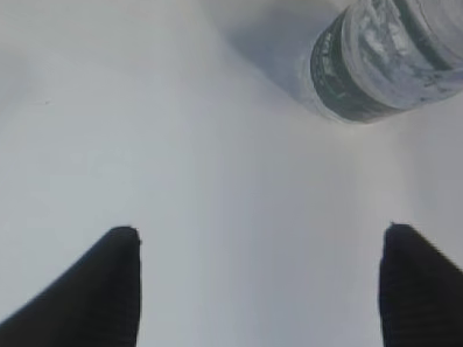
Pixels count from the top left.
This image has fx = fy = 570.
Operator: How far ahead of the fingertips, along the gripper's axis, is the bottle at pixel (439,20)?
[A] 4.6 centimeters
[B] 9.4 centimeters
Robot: B
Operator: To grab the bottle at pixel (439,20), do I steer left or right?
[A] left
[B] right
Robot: B
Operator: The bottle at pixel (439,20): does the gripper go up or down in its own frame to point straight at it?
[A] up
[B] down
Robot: A
